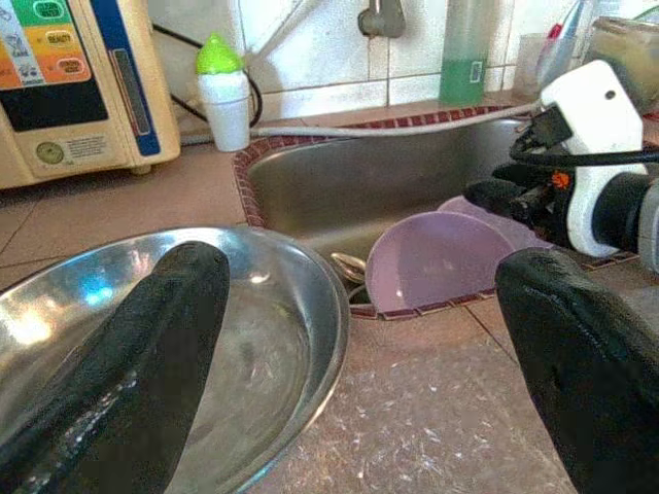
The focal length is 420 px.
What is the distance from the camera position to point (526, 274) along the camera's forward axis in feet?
0.28

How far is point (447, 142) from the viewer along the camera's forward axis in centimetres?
53.9

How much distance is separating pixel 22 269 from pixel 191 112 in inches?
11.33

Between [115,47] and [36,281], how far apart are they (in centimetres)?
20.7

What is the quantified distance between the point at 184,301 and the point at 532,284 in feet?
0.22

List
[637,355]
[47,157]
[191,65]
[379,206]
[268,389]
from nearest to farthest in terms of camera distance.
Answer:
[637,355]
[268,389]
[47,157]
[191,65]
[379,206]

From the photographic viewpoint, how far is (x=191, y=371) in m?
0.08

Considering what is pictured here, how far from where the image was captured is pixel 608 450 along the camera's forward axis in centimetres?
6.2

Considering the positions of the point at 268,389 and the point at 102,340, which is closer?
the point at 102,340

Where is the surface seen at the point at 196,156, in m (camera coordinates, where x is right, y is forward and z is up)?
(-0.147, 0.438, 0.099)

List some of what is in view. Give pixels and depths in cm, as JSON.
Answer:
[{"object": "bowl", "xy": [257, 341], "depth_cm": 21.1}]

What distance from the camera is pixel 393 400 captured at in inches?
7.02

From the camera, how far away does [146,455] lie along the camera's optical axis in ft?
0.21

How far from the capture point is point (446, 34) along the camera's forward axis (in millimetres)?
542

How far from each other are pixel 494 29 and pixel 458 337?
1.796ft

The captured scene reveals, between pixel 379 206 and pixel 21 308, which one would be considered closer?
pixel 21 308

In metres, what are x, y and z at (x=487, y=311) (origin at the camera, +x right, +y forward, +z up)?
(0.083, 0.222, -0.033)

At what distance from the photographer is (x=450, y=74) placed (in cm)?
55.5
